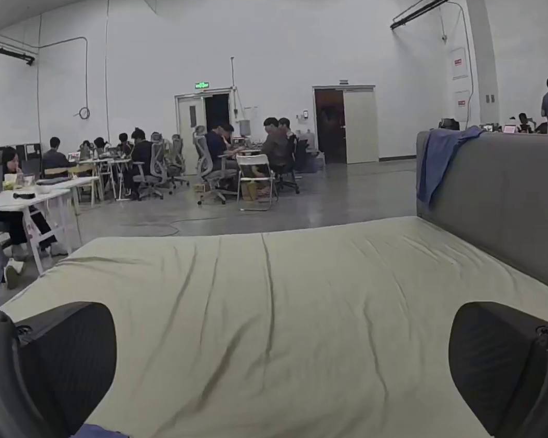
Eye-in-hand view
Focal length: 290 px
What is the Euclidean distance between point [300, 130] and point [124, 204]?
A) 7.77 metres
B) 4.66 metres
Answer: B) 4.66 metres
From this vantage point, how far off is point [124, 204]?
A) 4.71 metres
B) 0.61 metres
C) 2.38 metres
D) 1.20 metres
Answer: A) 4.71 metres
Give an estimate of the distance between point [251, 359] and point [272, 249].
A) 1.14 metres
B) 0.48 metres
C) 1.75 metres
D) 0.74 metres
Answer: D) 0.74 metres
